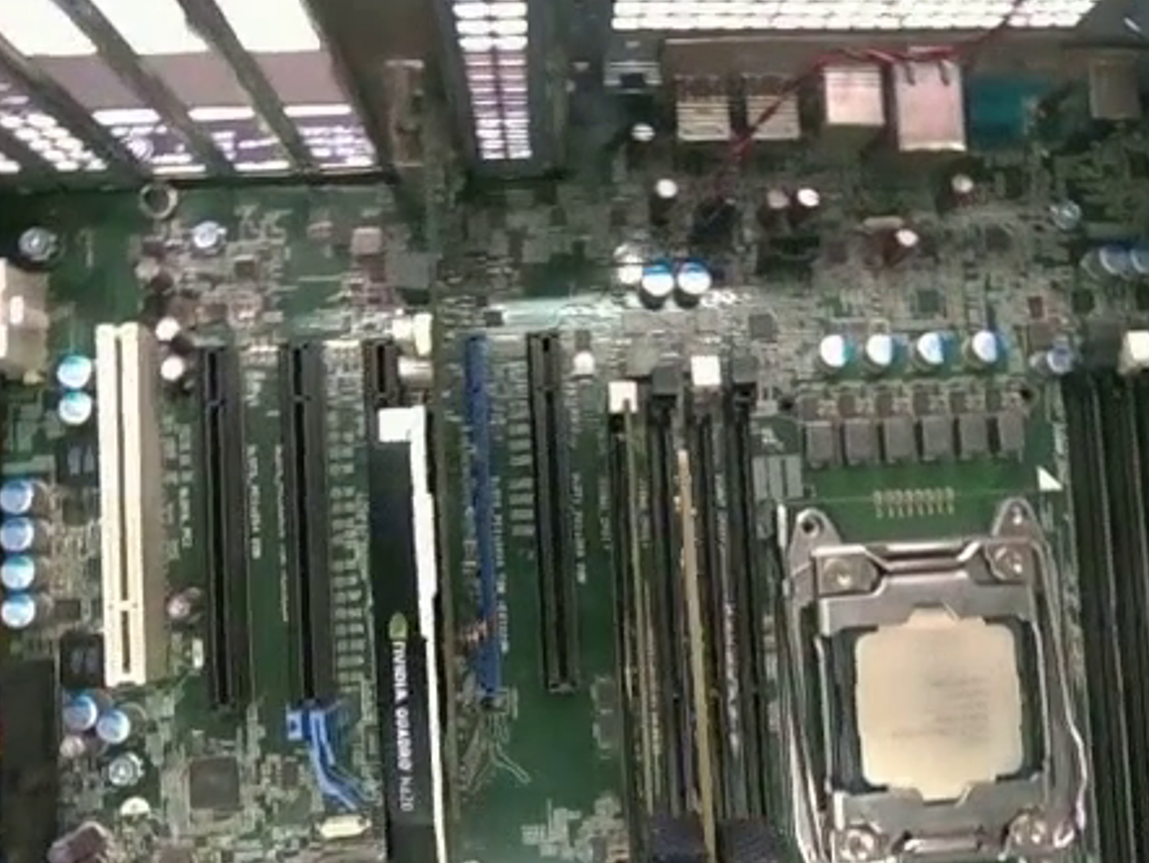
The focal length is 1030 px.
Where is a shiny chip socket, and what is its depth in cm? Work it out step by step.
Location: (939, 703)
Opposite edges: (789, 708), (1072, 697)
Apparent size = √((1072 - 789)² + (708 - 697)²) = 283 px
Actual size ≈ 7.5 cm
Distance = focal length × actual size / apparent size = 1030 × 7.5 / 283 = 27.3 cm
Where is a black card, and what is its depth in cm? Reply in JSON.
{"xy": [412, 640], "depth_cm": 19.1}
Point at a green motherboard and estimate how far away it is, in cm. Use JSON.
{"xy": [861, 274], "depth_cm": 27.6}
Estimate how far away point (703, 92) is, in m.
0.258
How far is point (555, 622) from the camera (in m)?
0.258
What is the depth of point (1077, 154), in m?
0.285
